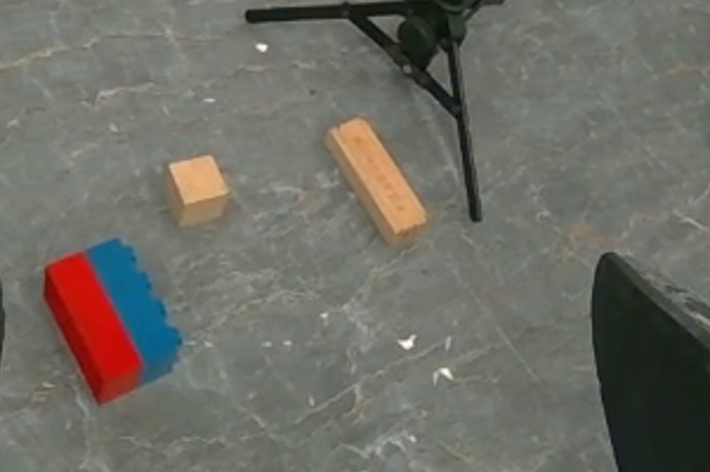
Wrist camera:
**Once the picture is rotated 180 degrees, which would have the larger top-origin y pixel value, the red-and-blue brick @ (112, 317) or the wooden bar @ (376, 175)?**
The wooden bar

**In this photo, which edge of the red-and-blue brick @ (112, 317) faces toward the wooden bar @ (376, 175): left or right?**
Right

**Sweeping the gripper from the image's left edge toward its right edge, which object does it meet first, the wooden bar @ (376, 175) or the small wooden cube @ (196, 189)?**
The small wooden cube

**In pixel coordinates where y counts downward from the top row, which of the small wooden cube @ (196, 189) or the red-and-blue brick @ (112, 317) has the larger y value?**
The red-and-blue brick

